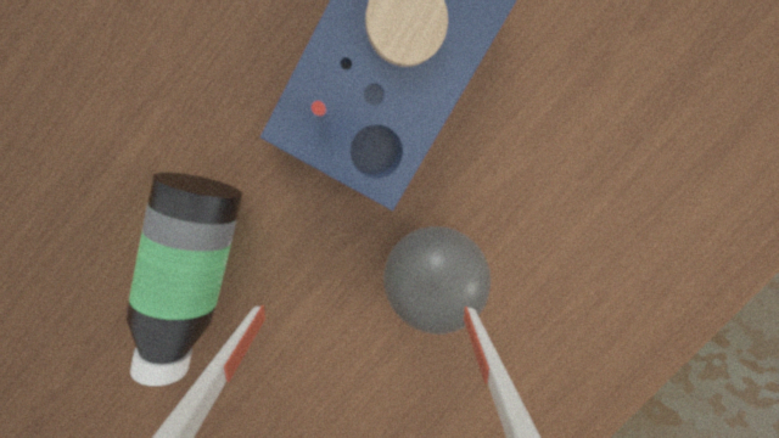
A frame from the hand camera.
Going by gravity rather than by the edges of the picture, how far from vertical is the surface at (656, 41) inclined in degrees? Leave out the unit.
90
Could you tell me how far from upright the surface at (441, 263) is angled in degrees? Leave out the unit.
51
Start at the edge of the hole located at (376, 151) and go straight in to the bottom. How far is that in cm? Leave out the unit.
1.9
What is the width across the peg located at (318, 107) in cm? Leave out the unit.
0.6
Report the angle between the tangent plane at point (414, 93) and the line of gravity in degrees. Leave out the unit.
90
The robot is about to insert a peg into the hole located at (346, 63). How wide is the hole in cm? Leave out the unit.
0.6
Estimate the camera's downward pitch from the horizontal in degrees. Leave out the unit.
74
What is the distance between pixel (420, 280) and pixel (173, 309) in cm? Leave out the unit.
13.3
